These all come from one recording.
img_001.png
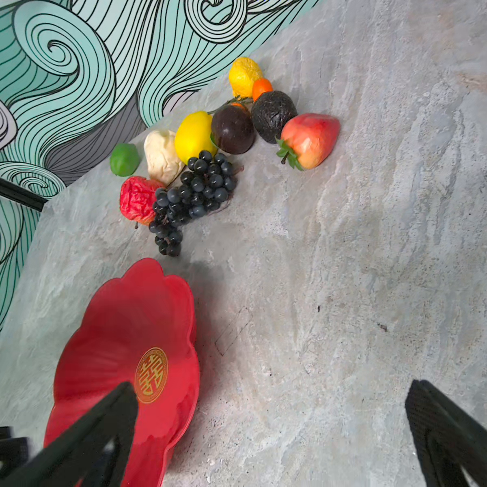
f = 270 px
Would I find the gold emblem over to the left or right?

Left

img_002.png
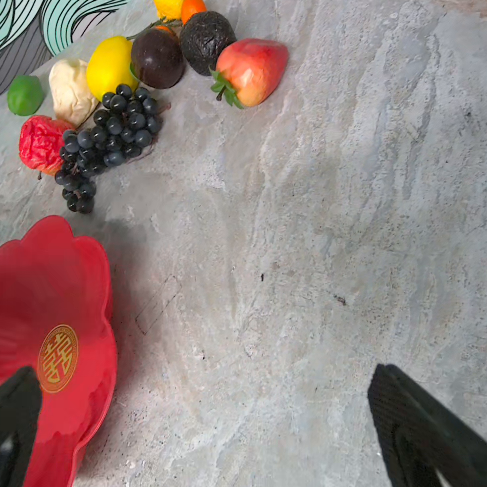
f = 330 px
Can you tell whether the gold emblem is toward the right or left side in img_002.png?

Left

